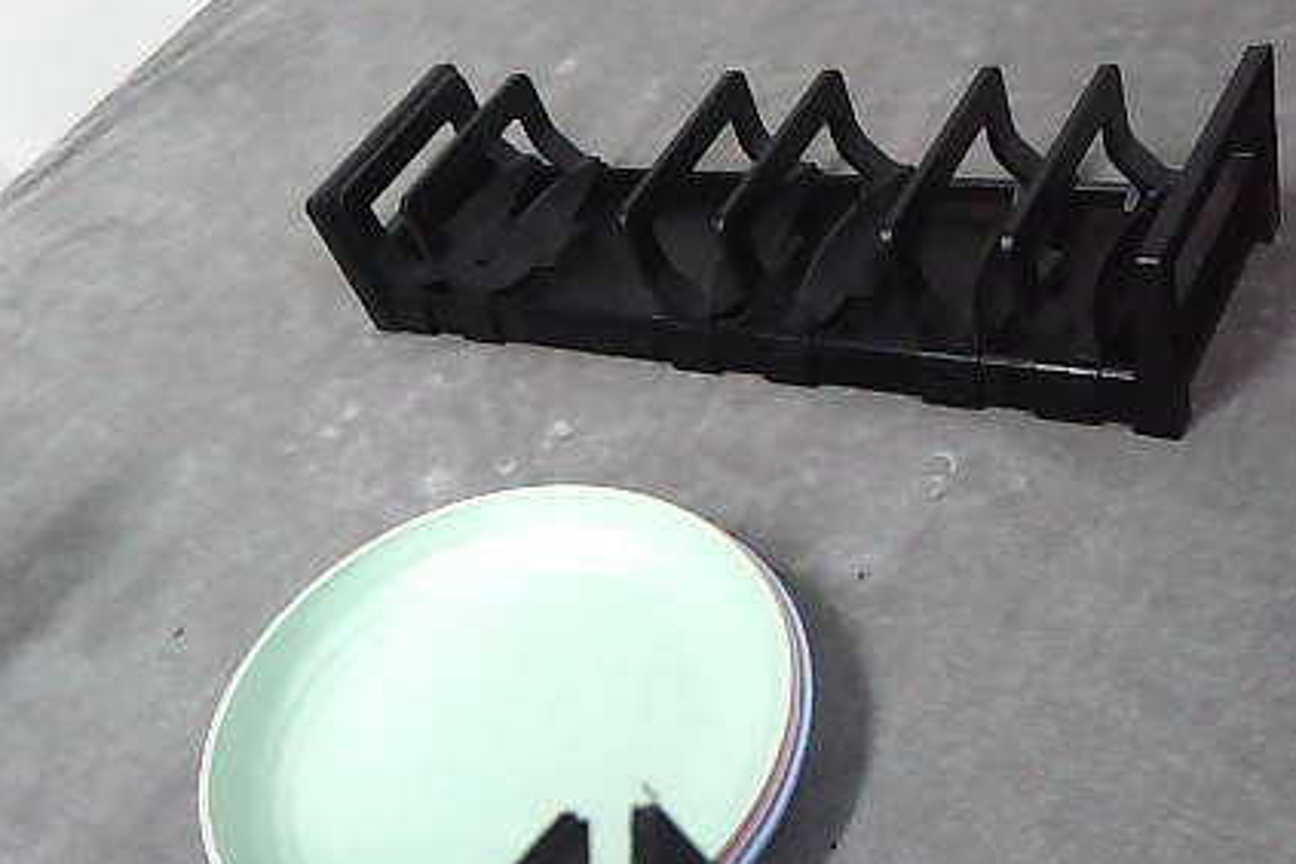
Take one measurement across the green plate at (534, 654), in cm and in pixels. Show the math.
Actual span ≈ 20.3 cm
Edges: (200, 786), (792, 673)
Span in pixels = √((792 − 200)² + (786 − 673)²) = 603 px
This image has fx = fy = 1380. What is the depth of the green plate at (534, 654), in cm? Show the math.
Distance from the camera = focal length × actual span ÷ span in pixels = 1380 × 20.3 ÷ 603 = 46.5 cm
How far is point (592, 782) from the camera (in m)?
0.453
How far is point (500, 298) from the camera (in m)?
0.647
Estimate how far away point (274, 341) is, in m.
0.738
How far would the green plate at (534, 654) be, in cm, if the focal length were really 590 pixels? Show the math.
Distance from the camera = focal length × actual span ÷ span in pixels = 590 × 20.3 ÷ 603 = 19.9 cm
